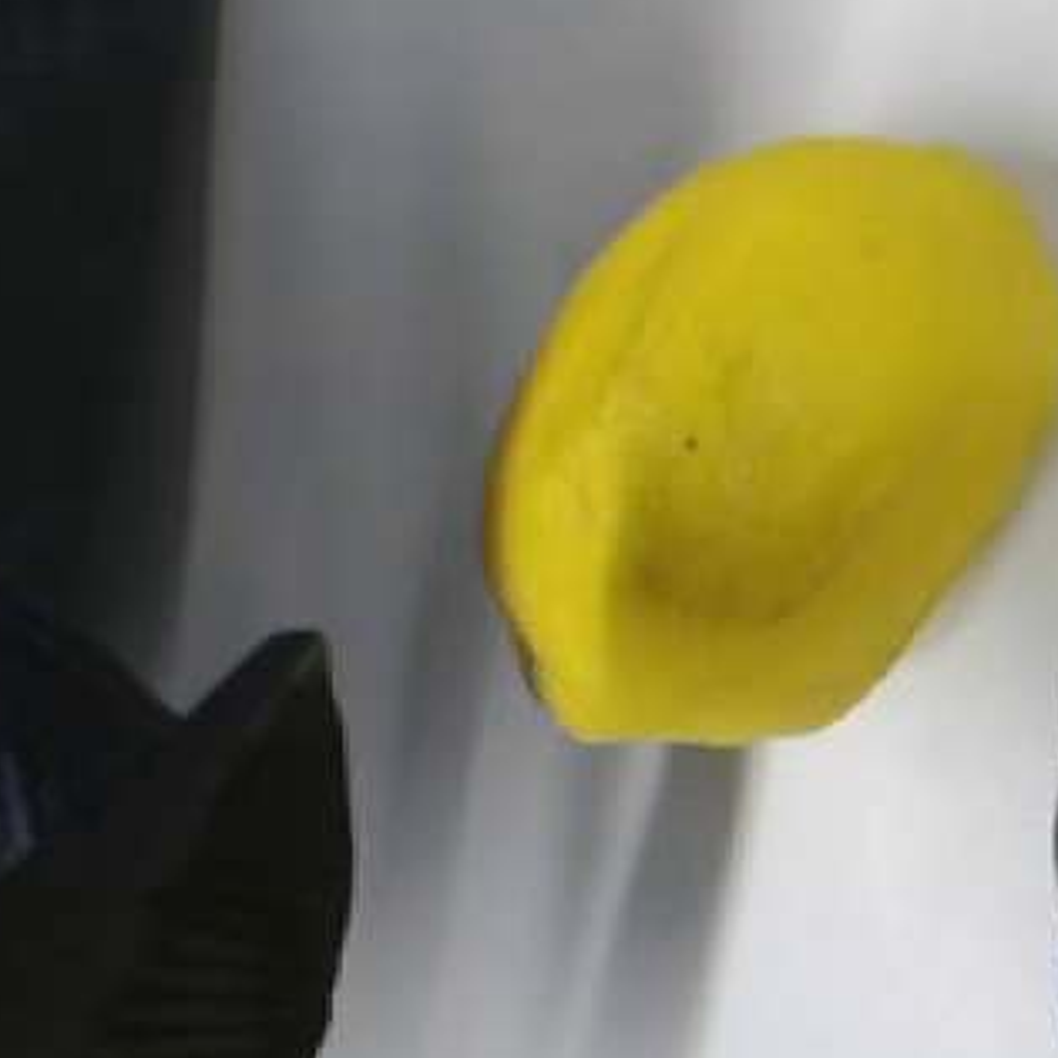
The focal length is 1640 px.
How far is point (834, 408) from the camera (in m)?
0.141
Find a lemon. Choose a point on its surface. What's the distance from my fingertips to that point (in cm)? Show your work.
Where the fingertips would meet: at (689, 741), depth ≈ 12.1 cm
Lemon: at (777, 438), depth ≈ 14.1 cm
Forward = object depth - fingertip depth = 14.1 - 12.1 = 2.0 cm
Right of the fingertips ≈ 0.7 cm
Down from the fingertips ≈ -2.2 cm
Distance = √(forward² + right² + down²) = √(2.0² + 0.7² + (-2.2)²) = 3.1 cm
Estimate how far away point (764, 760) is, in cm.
19.7
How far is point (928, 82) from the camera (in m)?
0.183
